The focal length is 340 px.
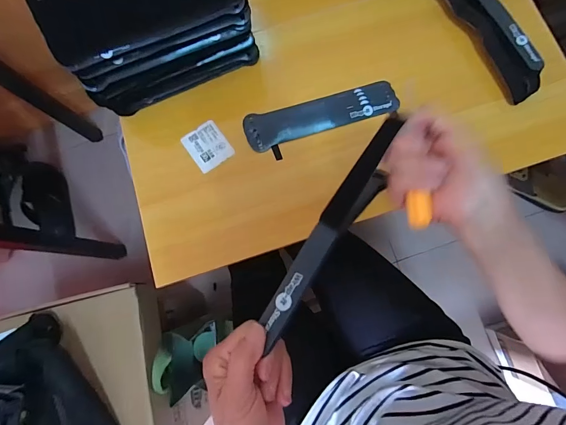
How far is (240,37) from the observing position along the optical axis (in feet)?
1.36

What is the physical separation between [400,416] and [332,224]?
0.788 feet

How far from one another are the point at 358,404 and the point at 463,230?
25.8 centimetres

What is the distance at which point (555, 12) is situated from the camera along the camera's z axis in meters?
0.94

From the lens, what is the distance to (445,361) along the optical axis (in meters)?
0.40

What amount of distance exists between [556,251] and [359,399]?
0.85 m

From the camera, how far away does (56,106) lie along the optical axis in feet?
2.72

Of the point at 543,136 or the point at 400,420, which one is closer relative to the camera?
the point at 400,420

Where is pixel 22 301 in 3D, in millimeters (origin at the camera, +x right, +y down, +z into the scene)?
(-794, 271, 1109)

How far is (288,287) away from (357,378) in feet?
0.78

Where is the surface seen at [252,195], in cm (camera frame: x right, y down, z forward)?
(-3.8, -2.3, 43.7)

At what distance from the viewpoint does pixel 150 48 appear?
38.3cm

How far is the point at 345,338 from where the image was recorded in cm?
51.6

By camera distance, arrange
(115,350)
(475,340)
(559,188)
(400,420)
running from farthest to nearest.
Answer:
(559,188), (475,340), (115,350), (400,420)

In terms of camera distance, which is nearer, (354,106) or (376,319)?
(354,106)

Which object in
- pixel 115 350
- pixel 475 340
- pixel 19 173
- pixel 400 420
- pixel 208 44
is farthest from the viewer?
pixel 19 173

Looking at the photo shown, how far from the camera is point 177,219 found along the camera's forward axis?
432 mm

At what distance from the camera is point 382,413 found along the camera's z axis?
1.216 ft

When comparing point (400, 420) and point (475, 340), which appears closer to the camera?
point (400, 420)

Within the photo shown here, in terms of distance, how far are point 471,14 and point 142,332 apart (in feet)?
2.16

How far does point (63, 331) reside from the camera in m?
0.56

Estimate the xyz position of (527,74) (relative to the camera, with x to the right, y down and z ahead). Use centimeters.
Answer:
(30.7, -17.4, 39.9)

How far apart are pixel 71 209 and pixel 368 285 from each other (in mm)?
897
